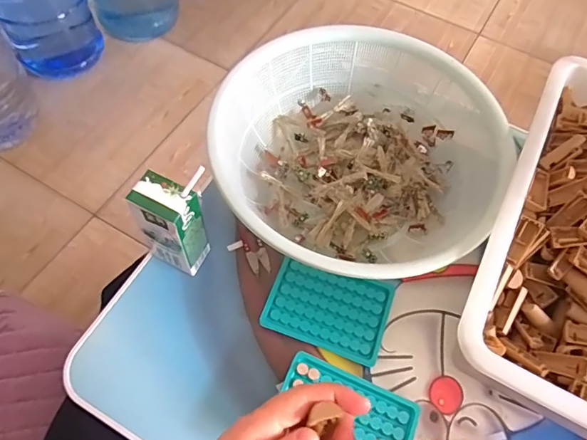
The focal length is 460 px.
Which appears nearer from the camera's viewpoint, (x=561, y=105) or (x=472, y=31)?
(x=561, y=105)

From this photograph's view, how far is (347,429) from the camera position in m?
0.275

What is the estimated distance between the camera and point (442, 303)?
523 mm

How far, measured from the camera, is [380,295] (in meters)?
0.515

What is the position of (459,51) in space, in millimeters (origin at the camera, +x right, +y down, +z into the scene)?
(536, -545, 1472)

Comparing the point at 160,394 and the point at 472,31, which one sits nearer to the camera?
the point at 160,394

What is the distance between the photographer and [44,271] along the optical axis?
1.048 metres

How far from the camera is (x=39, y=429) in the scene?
50.4 cm

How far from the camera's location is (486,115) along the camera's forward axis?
1.729ft

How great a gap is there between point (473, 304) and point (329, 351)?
0.162 meters

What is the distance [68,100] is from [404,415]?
47.35 inches

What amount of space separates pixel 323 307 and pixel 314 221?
4.06 inches

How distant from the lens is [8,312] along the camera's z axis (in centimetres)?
57.3

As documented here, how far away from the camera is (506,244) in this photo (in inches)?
16.86

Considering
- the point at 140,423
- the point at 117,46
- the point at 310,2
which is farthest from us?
the point at 310,2

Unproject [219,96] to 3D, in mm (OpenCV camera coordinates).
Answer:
(-82, -136, 499)

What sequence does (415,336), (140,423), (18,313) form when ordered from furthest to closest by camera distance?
(18,313)
(415,336)
(140,423)

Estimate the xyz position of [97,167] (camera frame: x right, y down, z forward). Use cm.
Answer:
(-51.6, -13.8, 119.6)

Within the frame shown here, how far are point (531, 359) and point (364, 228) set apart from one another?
0.714ft

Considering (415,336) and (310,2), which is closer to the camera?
(415,336)

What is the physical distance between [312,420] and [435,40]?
1.490 m

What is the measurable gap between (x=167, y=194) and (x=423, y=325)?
1.026 feet

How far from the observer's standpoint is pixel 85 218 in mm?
1113
